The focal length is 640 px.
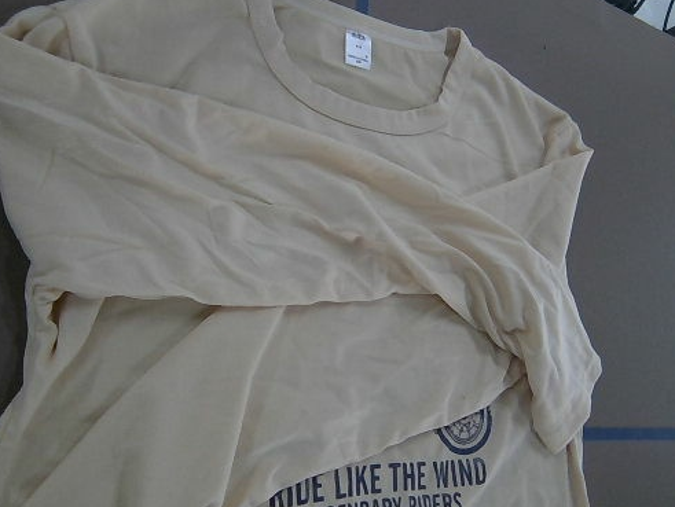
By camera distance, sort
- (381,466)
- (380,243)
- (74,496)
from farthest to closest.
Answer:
(380,243) → (381,466) → (74,496)

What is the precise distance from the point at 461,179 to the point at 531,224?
0.07 metres

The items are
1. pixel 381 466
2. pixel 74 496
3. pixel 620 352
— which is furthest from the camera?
pixel 620 352

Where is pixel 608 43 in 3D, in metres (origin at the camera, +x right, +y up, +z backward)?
(0.255, 0.198, -0.605)

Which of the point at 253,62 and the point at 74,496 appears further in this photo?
the point at 253,62

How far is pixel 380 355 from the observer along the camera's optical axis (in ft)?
1.31

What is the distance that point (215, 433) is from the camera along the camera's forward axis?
328 mm

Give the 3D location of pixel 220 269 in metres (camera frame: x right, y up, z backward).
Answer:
(-0.065, -0.009, -0.359)

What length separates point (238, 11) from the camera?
403mm

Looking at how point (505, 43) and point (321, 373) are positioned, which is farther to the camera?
point (505, 43)

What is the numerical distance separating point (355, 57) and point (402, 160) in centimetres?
7.7

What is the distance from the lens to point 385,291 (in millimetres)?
413

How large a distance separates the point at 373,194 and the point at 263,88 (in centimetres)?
9.7

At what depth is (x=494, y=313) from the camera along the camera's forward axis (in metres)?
0.45

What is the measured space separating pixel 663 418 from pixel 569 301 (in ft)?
0.51

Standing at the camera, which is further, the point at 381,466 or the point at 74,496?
the point at 381,466

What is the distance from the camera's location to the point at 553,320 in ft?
1.50

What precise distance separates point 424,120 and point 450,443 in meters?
0.23

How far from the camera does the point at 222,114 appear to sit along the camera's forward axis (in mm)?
379

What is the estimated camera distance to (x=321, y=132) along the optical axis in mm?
419

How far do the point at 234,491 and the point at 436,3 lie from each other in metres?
0.38

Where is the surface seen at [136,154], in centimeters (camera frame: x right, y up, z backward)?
(-10.9, 5.4, -35.0)

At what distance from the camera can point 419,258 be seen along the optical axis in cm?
43.1
